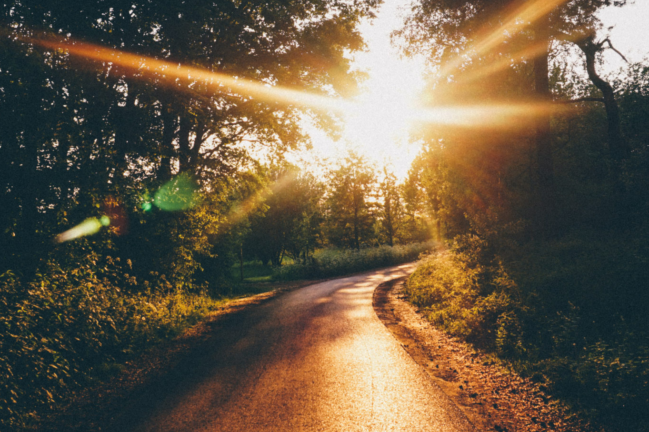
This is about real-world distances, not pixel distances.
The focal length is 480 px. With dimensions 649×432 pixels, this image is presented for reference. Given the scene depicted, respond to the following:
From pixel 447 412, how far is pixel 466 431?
1.89 ft

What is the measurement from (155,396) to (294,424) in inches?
91.2

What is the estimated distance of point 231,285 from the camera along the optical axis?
26251 millimetres

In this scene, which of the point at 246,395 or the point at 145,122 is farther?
the point at 145,122

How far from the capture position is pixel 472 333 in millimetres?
11098

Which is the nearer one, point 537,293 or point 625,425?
point 625,425

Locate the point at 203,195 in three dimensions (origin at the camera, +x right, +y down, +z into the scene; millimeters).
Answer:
(-4620, -806, 17404)

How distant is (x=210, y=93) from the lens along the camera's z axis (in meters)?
15.4

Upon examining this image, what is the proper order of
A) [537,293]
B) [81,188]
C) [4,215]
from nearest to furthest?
[4,215]
[81,188]
[537,293]

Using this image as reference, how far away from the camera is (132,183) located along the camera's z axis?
39.9ft

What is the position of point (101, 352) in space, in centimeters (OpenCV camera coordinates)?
(-419, 252, 870)

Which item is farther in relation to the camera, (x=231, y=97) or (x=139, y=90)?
(x=231, y=97)

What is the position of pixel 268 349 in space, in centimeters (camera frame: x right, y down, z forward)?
(-121, 260, 977)

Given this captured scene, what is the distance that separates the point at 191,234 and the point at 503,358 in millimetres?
10050

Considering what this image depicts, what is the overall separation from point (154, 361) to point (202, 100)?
9.54 metres

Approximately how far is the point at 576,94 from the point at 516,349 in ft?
122

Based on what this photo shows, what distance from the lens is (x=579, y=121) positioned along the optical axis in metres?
32.8

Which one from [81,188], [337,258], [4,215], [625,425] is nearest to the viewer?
[625,425]

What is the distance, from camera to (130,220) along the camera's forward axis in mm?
12981

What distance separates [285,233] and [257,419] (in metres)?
38.8

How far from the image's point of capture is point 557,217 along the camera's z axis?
17.7m

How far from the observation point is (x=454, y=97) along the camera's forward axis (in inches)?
914

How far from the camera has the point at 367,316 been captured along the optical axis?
14.2m
